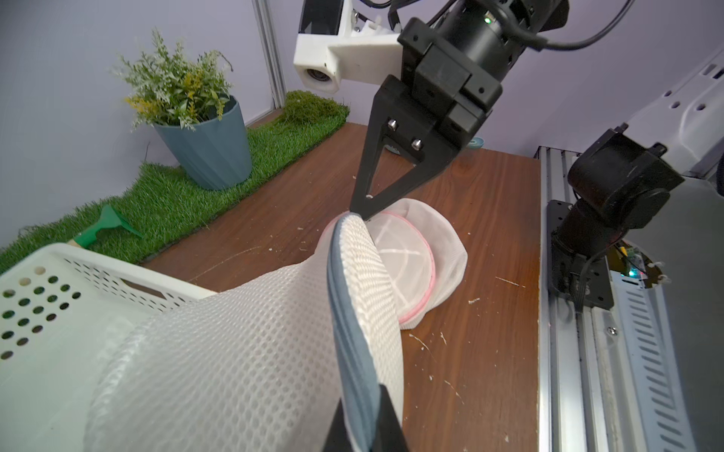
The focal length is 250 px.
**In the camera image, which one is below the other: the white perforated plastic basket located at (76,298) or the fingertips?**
the fingertips

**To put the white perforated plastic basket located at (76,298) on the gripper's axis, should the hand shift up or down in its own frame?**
down

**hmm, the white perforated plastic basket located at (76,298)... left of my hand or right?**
left

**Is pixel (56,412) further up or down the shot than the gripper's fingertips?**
down

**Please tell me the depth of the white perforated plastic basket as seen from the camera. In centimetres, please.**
31.6 centimeters

